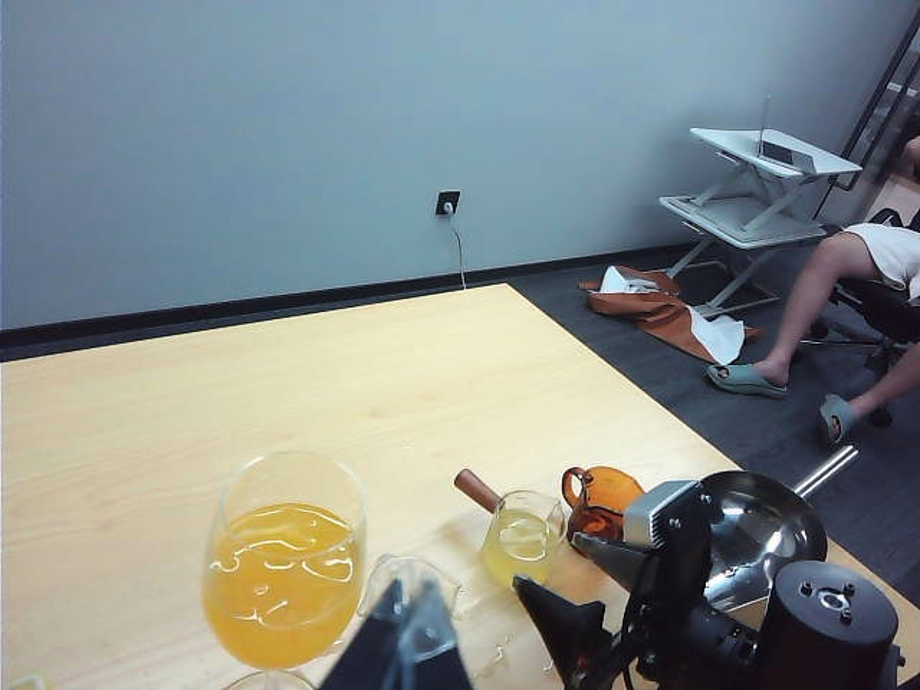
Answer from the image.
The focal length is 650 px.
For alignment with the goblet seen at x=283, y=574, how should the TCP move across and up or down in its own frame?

Left 7.5 cm, then down 14.9 cm

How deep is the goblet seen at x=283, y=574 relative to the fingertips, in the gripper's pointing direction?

13.9 cm

